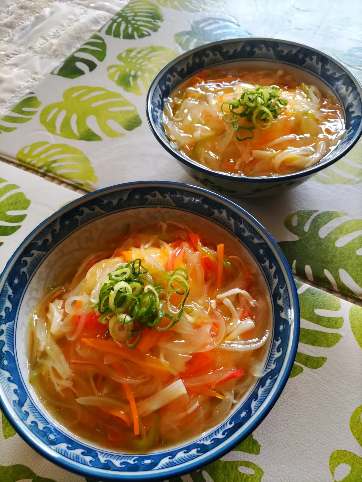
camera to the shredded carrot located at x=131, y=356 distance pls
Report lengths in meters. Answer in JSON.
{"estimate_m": 0.249}
